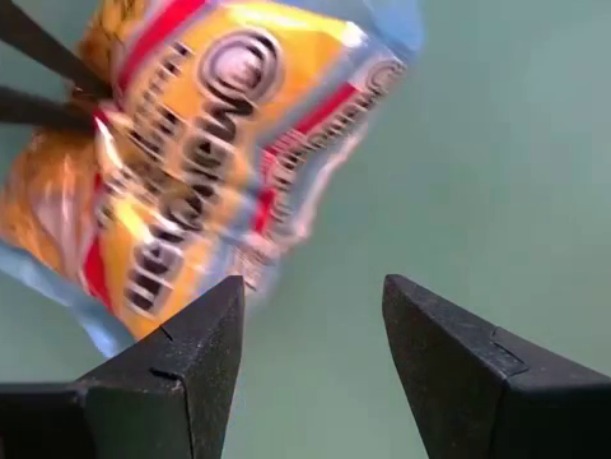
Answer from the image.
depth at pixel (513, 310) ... 174 millimeters
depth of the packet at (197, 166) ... 138 millimeters
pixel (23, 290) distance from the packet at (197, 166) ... 112 millimeters
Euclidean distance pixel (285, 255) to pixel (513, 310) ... 96 millimeters
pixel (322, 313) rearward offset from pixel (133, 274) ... 35 millimeters
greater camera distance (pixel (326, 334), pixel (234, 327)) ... pixel (326, 334)
